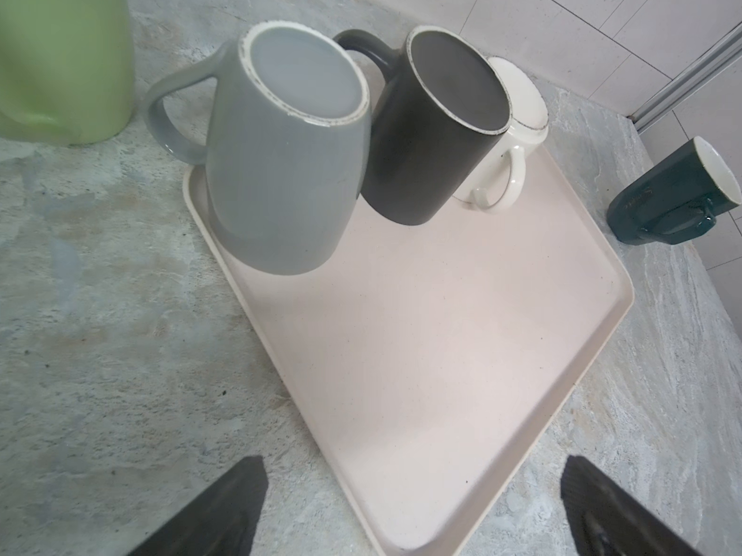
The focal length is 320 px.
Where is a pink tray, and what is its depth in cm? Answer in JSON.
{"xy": [434, 342], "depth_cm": 23.5}
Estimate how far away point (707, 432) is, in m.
0.367
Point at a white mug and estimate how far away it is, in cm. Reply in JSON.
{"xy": [500, 173], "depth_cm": 26.4}
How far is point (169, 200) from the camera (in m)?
0.189
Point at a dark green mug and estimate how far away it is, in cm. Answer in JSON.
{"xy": [667, 208], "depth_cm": 36.7}
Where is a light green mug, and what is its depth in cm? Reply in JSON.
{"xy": [52, 39], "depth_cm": 12.6}
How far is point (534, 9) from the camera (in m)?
0.444
